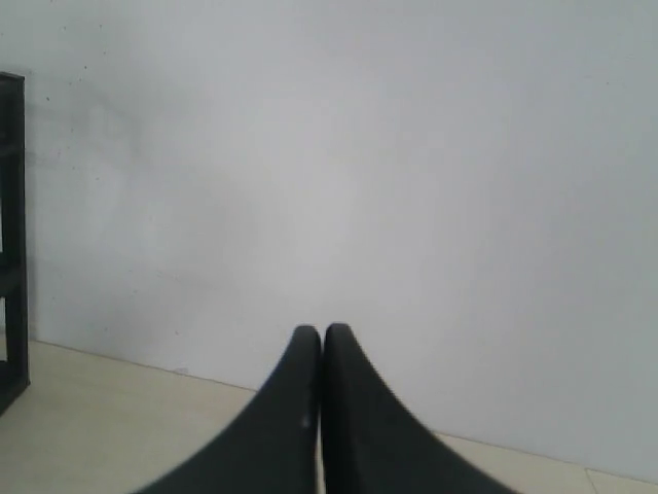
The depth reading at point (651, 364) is 66.6 centimetres.
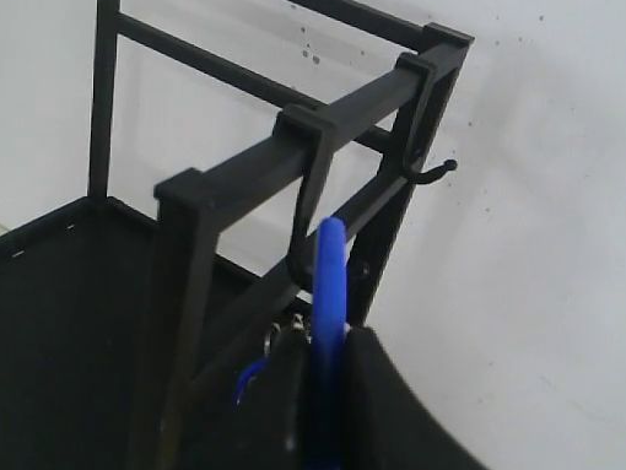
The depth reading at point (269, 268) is 54.1 centimetres.
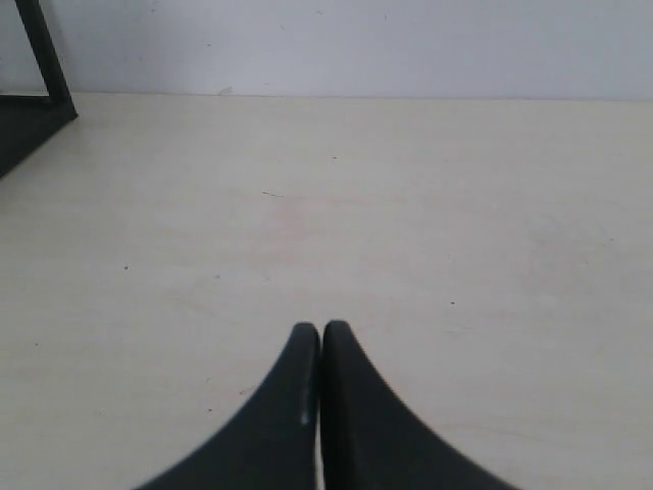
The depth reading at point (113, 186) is 50.5 centimetres.
